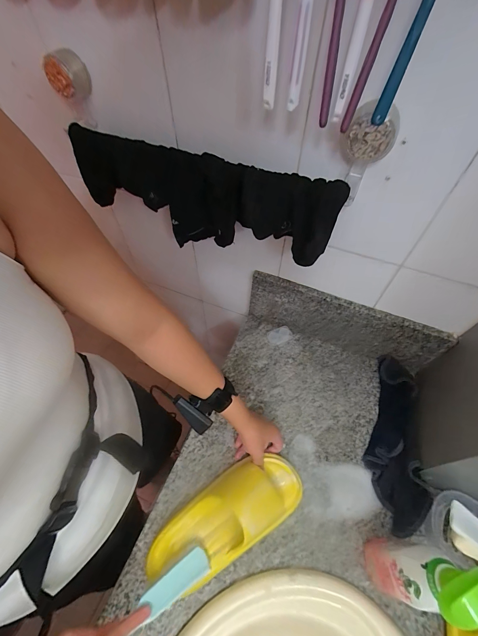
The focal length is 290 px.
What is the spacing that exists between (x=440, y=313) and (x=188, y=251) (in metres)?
0.53

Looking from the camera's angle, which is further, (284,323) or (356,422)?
(284,323)

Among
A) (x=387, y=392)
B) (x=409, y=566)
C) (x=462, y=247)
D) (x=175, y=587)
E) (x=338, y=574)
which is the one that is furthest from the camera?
(x=387, y=392)

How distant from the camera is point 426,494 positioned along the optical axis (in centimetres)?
49.3

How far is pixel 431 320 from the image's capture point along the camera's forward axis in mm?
543

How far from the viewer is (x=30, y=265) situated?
0.24 metres

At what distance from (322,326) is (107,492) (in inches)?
19.89

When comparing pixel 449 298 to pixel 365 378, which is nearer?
pixel 449 298

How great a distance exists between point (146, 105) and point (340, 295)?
1.542ft

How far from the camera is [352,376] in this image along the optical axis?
0.65 m

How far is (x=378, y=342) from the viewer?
2.061ft

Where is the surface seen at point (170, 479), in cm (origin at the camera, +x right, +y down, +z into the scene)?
(-12.5, 29.6, 52.7)

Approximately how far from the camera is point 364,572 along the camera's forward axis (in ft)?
1.51

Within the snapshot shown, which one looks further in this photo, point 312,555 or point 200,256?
point 200,256

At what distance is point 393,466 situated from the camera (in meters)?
0.53

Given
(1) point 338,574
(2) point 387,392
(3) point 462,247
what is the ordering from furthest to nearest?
(2) point 387,392
(3) point 462,247
(1) point 338,574

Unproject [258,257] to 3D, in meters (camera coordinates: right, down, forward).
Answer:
(0.040, -0.124, 0.589)

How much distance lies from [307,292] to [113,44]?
48.9 centimetres

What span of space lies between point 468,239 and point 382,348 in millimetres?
258

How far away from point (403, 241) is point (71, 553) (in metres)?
0.67

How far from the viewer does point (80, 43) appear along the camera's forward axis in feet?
1.30

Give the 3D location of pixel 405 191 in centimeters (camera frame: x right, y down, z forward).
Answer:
(24.0, -18.3, 41.5)

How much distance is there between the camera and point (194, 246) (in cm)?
64.4
